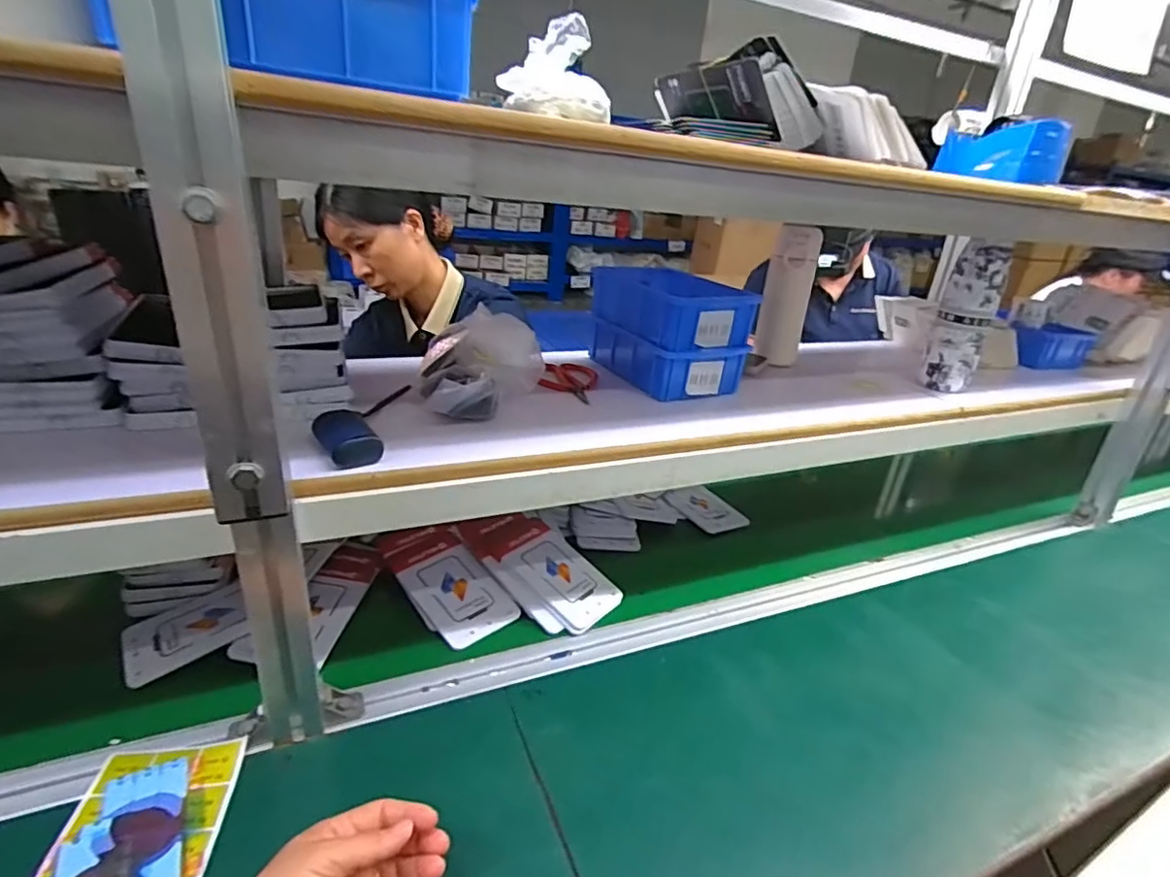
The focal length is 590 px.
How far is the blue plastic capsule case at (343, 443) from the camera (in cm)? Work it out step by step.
Endpoints: (326, 411), (368, 466)
Real size ≈ 5.9 cm
Size in the image = √((368 − 326)² + (466 − 411)²) = 69 px
Depth = focal length × real size / size in the image = 590 × 5.9 / 69 = 50.4 cm
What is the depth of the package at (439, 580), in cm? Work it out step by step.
Endpoints: (403, 530), (486, 637)
Real size ≈ 15.9 cm
Size in the image = √((486 − 403)² + (637 − 530)²) = 135 px
Depth = focal length × real size / size in the image = 590 × 15.9 / 135 = 69.5 cm
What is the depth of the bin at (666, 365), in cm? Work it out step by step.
Endpoints: (590, 352), (741, 379)
Real size ≈ 20.0 cm
Size in the image = √((741 − 590)² + (379 − 352)²) = 153 px
Depth = focal length × real size / size in the image = 590 × 20.0 / 153 = 77.1 cm
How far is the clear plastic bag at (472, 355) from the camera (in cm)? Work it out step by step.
Endpoints: (425, 404), (532, 329)
Real size ≈ 13.2 cm
Size in the image = √((532 − 425)² + (404 − 329)²) = 131 px
Depth = focal length × real size / size in the image = 590 × 13.2 / 131 = 59.5 cm
